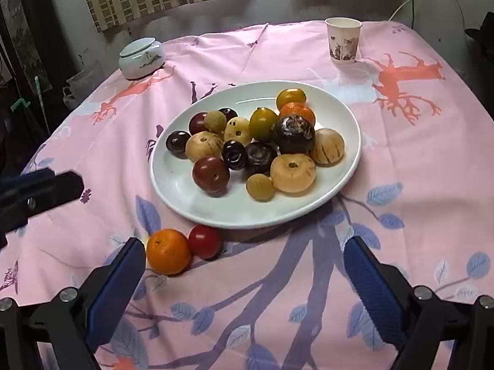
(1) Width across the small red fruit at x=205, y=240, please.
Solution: 3.2 centimetres.
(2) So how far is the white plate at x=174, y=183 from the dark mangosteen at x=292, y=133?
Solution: 15.1 centimetres.
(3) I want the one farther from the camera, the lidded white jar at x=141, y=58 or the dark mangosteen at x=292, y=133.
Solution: The lidded white jar.
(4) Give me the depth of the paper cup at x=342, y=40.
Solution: 41.7 centimetres.
